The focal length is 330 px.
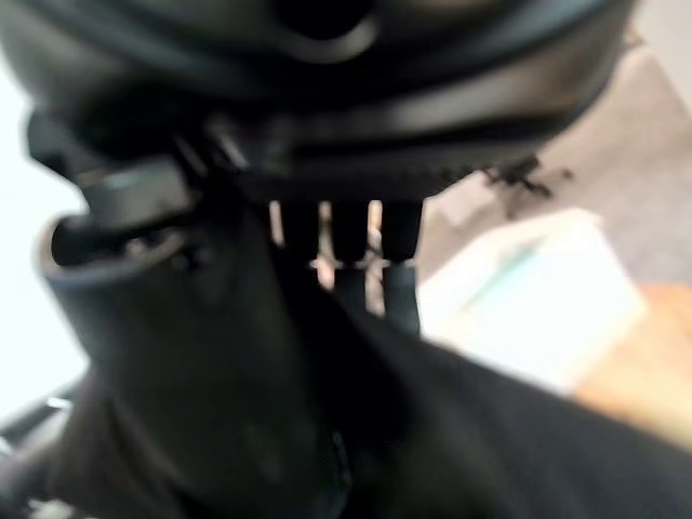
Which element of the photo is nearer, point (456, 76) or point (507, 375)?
point (456, 76)

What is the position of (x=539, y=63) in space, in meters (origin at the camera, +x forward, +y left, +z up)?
(0.046, -0.027, 0.029)

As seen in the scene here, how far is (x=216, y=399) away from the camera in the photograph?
0.062 m

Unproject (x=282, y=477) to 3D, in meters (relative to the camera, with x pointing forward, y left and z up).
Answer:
(0.068, 0.013, -0.043)

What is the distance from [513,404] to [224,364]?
56 millimetres

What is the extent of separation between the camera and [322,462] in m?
0.070

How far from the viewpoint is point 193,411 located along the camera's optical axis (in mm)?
61

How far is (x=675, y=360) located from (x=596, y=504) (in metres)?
0.419

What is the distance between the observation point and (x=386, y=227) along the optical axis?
4.29 inches

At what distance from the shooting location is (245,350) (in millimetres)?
61

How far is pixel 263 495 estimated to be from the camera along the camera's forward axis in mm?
69

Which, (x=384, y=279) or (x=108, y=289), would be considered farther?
(x=384, y=279)

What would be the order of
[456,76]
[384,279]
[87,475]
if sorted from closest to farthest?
1. [456,76]
2. [87,475]
3. [384,279]

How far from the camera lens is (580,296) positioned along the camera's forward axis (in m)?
0.400

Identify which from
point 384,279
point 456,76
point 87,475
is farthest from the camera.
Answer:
point 384,279

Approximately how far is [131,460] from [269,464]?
0.028 metres

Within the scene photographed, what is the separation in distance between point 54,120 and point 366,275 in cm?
8.6

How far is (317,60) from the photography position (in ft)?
0.139

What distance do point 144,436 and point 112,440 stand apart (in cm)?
1.0

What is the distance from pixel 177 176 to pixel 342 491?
0.073 metres

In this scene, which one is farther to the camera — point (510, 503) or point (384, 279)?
point (384, 279)

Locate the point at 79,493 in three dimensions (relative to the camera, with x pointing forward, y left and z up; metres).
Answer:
(0.068, 0.056, -0.047)

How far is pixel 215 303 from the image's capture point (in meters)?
0.058
